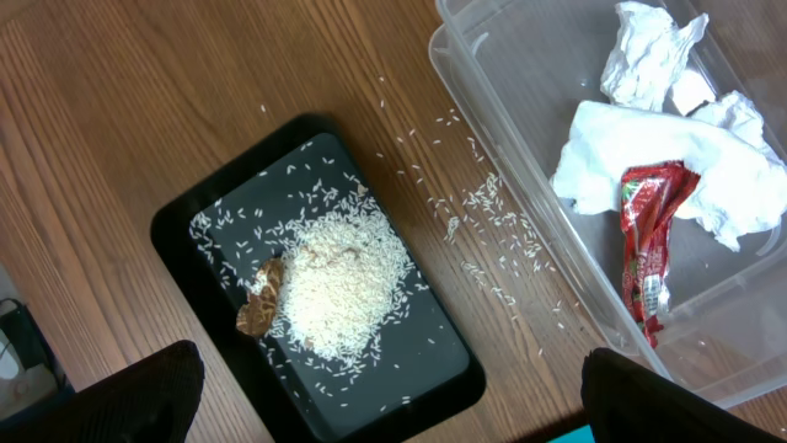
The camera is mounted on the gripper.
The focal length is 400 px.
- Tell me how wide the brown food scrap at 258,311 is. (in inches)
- approx. 1.0 inches
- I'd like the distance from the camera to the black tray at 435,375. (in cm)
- approx. 36.0 centimetres
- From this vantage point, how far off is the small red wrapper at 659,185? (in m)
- approx. 0.295 metres
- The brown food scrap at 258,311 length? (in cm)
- approx. 7.0 centimetres
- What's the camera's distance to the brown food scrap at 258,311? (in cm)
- approx. 34.8 centimetres
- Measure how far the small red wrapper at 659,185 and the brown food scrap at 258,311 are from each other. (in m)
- approx. 0.337 metres
